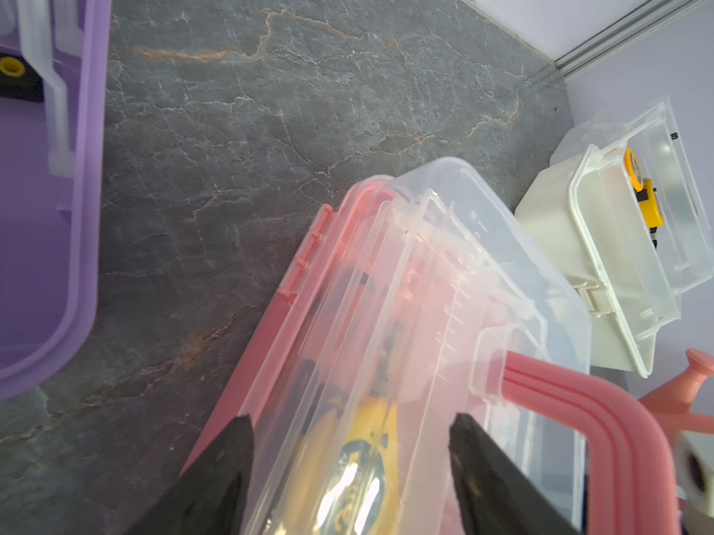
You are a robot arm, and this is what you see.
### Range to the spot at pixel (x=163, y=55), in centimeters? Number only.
18.0

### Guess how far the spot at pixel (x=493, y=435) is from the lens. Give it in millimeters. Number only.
179

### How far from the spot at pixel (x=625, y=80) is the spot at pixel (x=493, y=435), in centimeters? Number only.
72.6

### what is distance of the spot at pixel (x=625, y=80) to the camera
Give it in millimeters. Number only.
586

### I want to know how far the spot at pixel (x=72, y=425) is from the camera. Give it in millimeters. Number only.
135

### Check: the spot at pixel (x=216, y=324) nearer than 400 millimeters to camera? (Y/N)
Y

